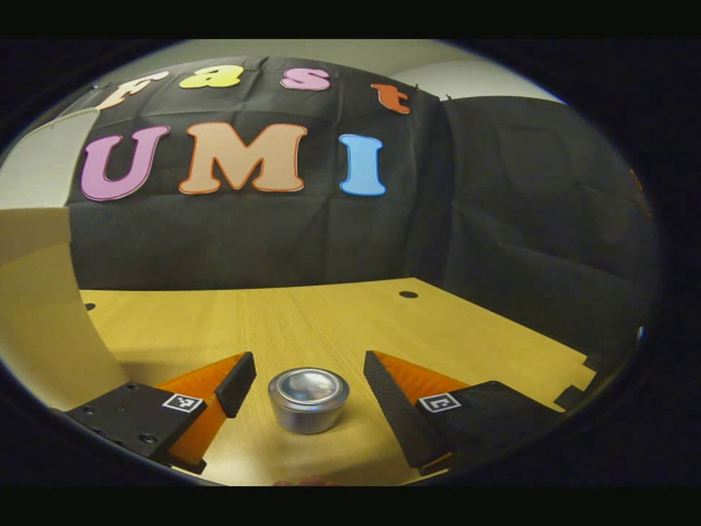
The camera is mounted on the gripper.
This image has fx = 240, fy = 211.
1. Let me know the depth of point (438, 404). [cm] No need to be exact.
7 centimetres
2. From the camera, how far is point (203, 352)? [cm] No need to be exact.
29 centimetres
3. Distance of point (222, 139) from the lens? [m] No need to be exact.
0.46 metres
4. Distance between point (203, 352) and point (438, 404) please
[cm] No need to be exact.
37 centimetres
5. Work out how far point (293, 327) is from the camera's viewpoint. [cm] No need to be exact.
43 centimetres
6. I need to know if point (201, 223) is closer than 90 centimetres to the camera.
yes
